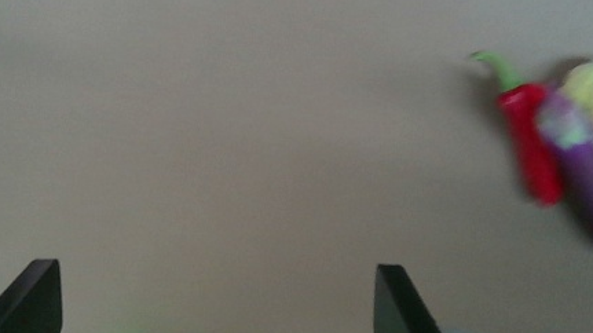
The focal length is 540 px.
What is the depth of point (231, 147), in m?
0.58
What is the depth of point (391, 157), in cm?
56.9
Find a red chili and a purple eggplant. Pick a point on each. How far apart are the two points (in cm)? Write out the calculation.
Red chili: at (520, 97), depth ≈ 51.1 cm
Purple eggplant: at (564, 127), depth ≈ 47.3 cm
Difference across the image ≈ 3.4 cm
Depth difference = 51.1 − 47.3 = 3.8 cm
Distance = √(difference across the image² + depth difference²) = √(3.4² + 3.8²) = 5.1 cm
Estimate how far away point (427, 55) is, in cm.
54.2
